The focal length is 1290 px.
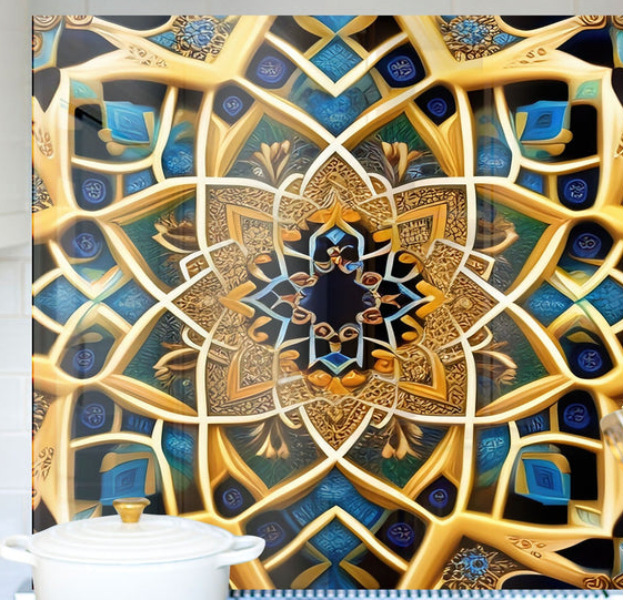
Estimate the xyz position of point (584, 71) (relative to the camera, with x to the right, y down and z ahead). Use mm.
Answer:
(444, -371, 2100)

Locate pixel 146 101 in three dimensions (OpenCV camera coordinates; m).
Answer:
(-0.27, -0.32, 2.11)

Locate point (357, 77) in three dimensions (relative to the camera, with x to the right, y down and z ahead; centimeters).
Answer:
(7, -36, 210)

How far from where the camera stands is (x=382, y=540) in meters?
2.12

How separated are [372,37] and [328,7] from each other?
3.4 inches

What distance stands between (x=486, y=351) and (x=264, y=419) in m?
0.38

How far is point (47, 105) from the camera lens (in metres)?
2.11

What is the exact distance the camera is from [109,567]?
5.68 feet

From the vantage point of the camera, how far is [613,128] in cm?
210

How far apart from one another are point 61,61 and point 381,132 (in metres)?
0.53

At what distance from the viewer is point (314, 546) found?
6.95ft

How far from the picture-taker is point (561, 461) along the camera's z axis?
2.12m

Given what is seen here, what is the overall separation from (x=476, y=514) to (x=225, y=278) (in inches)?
22.4

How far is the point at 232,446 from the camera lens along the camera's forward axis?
213 centimetres

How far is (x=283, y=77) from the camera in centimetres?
210

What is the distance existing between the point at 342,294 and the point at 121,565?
0.61 metres

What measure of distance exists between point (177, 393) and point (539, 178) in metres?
0.69

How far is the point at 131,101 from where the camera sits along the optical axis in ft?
6.93
